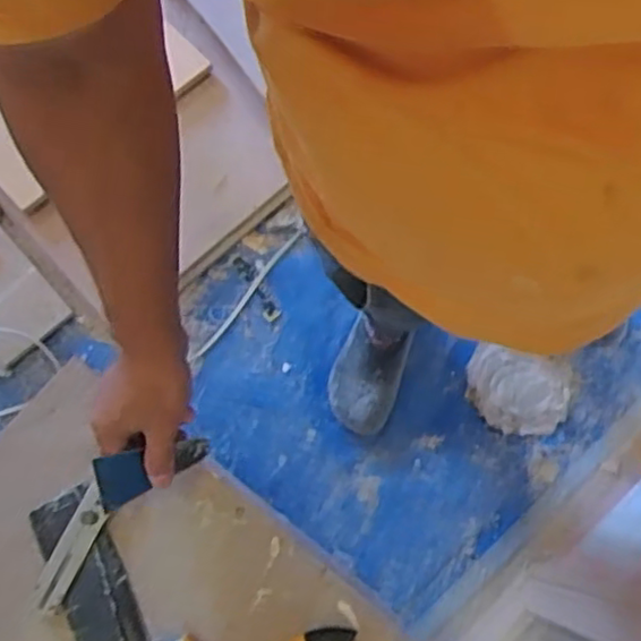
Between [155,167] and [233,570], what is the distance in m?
0.39

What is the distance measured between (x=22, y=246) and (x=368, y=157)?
4.086 ft

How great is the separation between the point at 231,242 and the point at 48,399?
726 mm

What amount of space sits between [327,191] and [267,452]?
0.94 metres

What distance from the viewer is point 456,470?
1.32 metres

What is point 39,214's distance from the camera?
4.605 feet

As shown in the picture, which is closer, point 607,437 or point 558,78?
point 558,78

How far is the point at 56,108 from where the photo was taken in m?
0.39

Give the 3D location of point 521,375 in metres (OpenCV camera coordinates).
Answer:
(0.356, 0.093, 1.325)

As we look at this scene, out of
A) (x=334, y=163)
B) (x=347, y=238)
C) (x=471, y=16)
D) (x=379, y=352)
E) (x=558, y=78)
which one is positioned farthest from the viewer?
(x=379, y=352)

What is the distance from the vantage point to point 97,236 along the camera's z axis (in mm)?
482

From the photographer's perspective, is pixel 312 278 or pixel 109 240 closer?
pixel 109 240

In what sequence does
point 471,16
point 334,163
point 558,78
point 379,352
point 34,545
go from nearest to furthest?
point 471,16 → point 558,78 → point 334,163 → point 34,545 → point 379,352

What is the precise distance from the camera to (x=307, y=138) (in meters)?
0.40

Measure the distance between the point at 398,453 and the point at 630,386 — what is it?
432 millimetres

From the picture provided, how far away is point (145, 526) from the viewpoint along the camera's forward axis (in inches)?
27.78

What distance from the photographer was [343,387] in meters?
1.32

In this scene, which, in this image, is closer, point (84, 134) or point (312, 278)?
point (84, 134)

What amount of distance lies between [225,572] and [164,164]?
386 millimetres

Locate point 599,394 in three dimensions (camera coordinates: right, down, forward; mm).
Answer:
(498, 128, 1335)

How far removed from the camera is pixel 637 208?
286 millimetres

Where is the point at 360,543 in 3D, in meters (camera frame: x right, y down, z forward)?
(0.070, 0.372, 1.309)

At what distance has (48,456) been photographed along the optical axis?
72.4 cm
